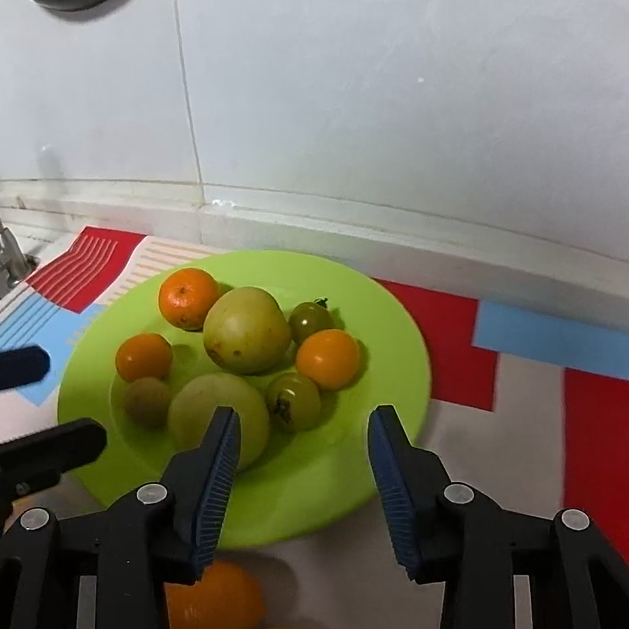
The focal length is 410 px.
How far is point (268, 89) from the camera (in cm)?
25.0
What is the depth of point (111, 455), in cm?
18.5
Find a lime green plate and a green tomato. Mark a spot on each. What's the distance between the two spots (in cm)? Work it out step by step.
Lime green plate: pixel (310, 477), depth ~ 17.8 cm
Green tomato: pixel (292, 396), depth ~ 19.6 cm
Offset in the image plane ~ 3.6 cm
Depth offset = 19.6 - 17.8 = 1.8 cm
Straight-line distance = sqrt(offset in the image plane**2 + depth offset**2) = sqrt(3.6**2 + 1.8**2) = 4.0 cm
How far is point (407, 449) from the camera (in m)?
0.095
